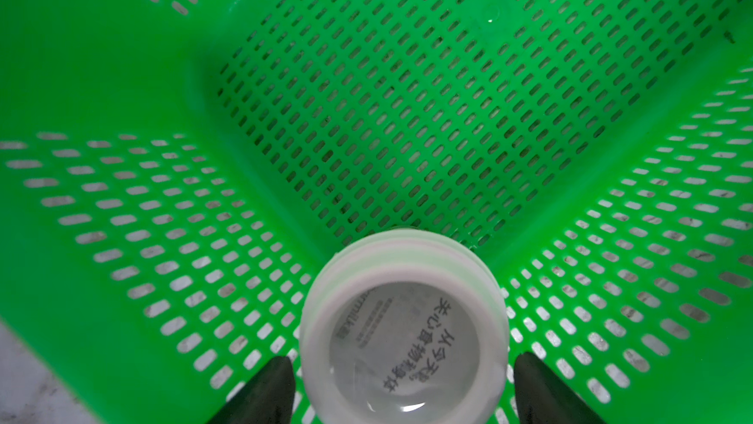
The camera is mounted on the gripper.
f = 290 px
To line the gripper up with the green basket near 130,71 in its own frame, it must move 8 cm up.
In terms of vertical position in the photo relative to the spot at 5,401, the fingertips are further up.
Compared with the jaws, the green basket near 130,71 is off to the left.
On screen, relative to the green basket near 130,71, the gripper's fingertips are lower.
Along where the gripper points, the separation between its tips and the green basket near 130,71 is 8 cm.
